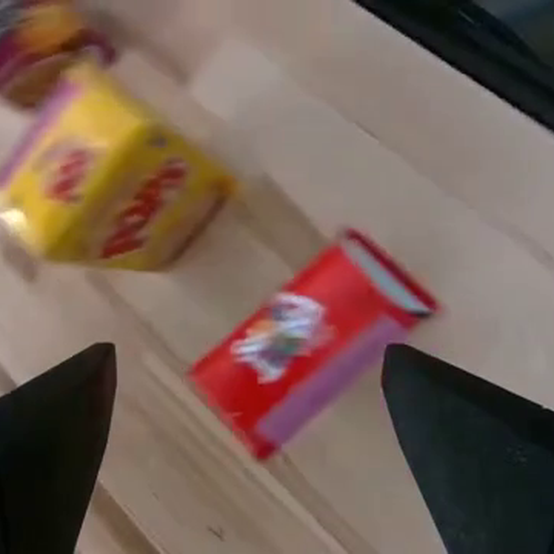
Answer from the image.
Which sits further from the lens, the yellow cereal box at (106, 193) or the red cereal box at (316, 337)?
the yellow cereal box

